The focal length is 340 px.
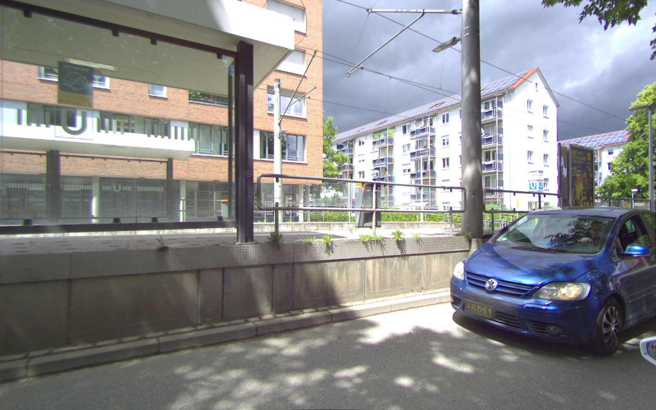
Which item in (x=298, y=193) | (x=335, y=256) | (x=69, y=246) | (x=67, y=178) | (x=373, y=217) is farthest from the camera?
(x=298, y=193)

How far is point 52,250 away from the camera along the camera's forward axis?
3.49 meters

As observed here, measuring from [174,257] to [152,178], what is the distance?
89 cm

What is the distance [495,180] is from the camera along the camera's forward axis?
3601cm

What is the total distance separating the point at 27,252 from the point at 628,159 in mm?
61828

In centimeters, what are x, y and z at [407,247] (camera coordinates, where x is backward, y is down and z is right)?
(-555, 63, 127)

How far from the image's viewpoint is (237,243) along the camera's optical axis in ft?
13.5

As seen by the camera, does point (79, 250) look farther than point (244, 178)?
No

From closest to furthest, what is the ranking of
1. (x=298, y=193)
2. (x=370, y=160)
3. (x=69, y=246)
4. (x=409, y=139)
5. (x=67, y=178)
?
(x=67, y=178) → (x=69, y=246) → (x=298, y=193) → (x=409, y=139) → (x=370, y=160)

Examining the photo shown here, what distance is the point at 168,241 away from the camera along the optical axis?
4.43m

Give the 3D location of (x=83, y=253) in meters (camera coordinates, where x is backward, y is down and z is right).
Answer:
(-3.34, 0.44, -2.45)

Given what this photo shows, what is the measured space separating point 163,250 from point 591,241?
6.41 meters

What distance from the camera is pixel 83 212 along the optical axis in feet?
11.4

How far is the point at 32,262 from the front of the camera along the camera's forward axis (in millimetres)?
3127

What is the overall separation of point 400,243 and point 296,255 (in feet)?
5.97

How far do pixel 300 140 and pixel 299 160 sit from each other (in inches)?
61.4

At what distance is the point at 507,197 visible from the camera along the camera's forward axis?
36428mm

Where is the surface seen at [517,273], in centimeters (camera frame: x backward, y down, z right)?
(-436, 82, 242)

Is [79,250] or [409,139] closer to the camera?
[79,250]

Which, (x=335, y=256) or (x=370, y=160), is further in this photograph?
(x=370, y=160)

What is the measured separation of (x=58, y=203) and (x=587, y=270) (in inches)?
227

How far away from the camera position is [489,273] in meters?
4.70

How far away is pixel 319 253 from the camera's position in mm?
4722
